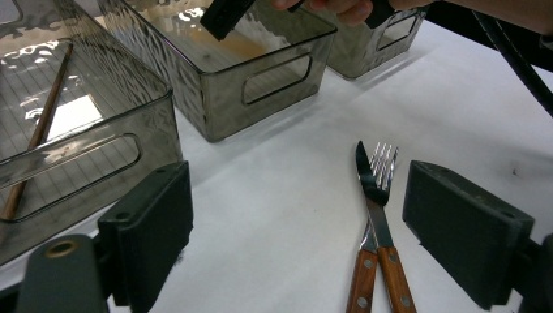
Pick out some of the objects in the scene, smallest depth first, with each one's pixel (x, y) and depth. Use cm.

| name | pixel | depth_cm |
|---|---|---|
| transparent gray plastic bin | [114, 124] | 17.0 |
| brown wooden stick | [13, 197] | 20.2 |
| transparent gray plastic bin | [273, 60] | 24.0 |
| transparent gray plastic bin | [356, 51] | 32.4 |

